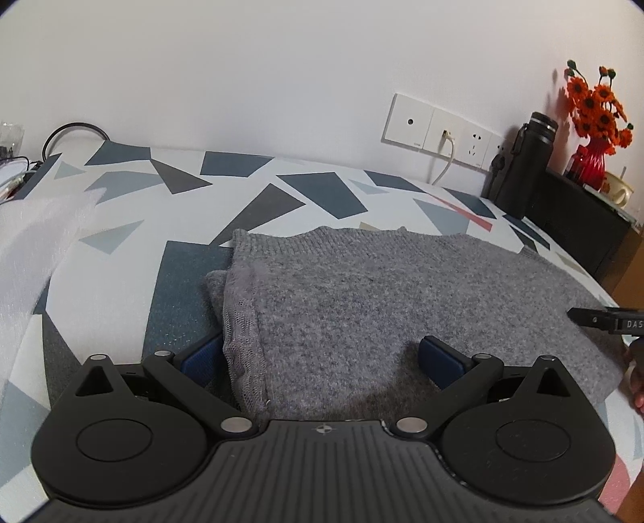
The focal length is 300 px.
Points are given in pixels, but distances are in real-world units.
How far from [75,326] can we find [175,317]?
67mm

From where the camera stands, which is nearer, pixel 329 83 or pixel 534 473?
pixel 534 473

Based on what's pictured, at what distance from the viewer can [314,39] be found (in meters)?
0.370

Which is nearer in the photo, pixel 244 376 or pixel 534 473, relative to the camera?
pixel 534 473

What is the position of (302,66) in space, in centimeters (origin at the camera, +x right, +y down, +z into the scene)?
(-3.2, -31.6, 39.6)

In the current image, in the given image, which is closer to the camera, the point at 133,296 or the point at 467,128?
the point at 133,296

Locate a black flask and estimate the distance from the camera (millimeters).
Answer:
[523, 169], 518 millimeters

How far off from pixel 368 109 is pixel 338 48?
12.3 centimetres

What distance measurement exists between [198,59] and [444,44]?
0.428 meters

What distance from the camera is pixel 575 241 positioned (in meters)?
0.496

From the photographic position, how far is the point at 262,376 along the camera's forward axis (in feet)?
0.362

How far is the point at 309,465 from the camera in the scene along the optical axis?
4.8 cm

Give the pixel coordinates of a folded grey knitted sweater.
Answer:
(403, 298)

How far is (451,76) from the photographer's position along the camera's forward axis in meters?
0.448

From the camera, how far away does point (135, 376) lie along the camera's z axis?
0.080m

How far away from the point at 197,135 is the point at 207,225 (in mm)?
262

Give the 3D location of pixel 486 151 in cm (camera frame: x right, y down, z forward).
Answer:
(36.3, -25.6, 56.0)

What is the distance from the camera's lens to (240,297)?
142mm

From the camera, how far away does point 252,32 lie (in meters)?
0.342
